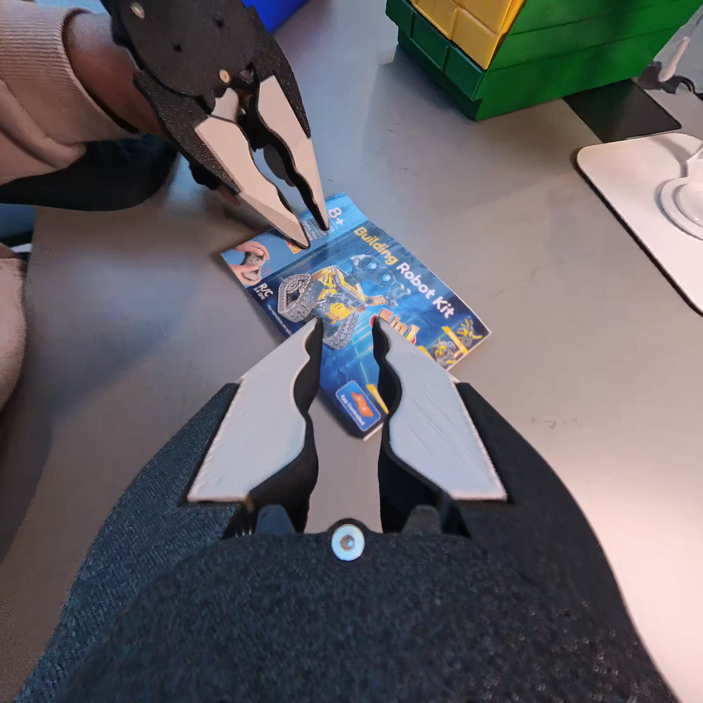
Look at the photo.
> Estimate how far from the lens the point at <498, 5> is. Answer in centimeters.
24.9 cm
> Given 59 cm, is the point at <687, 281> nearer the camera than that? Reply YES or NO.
YES
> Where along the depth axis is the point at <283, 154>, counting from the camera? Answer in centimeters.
22.1 cm
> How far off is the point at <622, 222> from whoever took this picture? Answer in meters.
0.286 m
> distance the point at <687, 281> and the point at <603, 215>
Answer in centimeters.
9.1 cm
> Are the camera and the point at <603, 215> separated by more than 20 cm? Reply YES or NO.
YES
